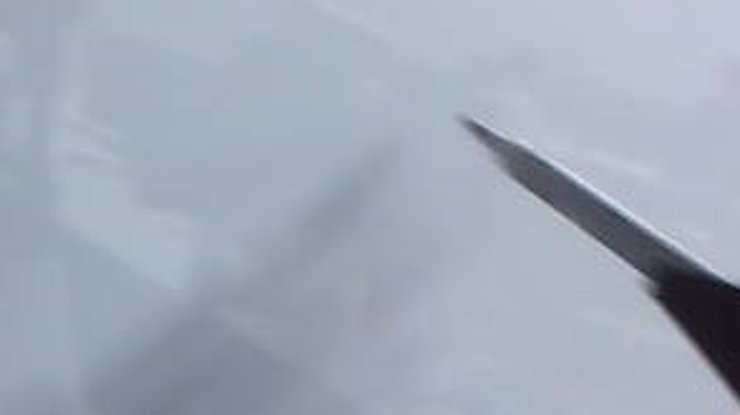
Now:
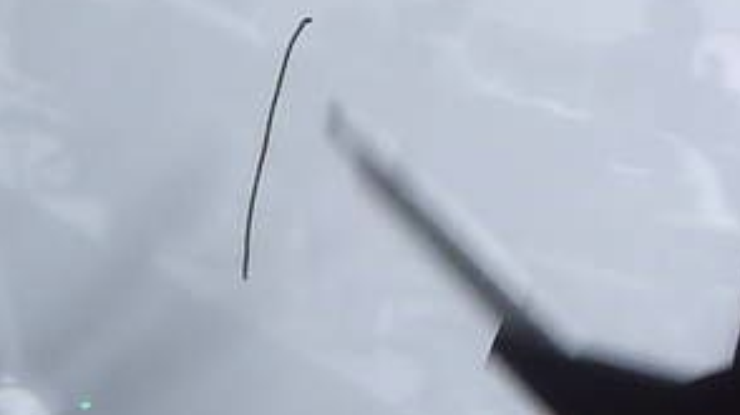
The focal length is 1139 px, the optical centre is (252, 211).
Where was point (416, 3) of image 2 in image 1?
[488, 61]
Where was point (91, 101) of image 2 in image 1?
[164, 147]
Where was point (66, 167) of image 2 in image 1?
[136, 210]
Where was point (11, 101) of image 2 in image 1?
[86, 144]
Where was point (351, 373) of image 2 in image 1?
out of view
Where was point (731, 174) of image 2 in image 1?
out of view
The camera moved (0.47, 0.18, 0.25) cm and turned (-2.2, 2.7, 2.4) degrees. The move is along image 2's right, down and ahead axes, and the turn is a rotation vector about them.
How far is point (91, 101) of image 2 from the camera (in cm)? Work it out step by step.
Match in image 1: (164, 147)
Lens distortion: small
Without the rotation = (164, 147) rotated by (2.2, -2.7, -2.4) degrees = (106, 108)
Parallax in x = 106 - 91 = 15 px
Pixels from centre = 106 - 252 = -146 px
Depth = (focal length * move right - pixels from centre * move ahead) / parallax = (1139 * 0.47 - (-146) * 0.25) / 15 = (535.33 - (-36.5)) / 15 = 571.83 / 15 = 38.1 cm
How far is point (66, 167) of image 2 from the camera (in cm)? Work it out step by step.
Match in image 1: (136, 210)
Lens distortion: small
Without the rotation = (136, 210) rotated by (2.2, -2.7, -2.4) degrees = (81, 172)
Parallax in x = 81 - 66 = 15 px
Pixels from centre = 81 - 252 = -171 px
Depth = (focal length * move right - pixels from centre * move ahead) / parallax = (1139 * 0.47 - (-171) * 0.25) / 15 = (535.33 - (-42.75)) / 15 = 578.08 / 15 = 38.5 cm
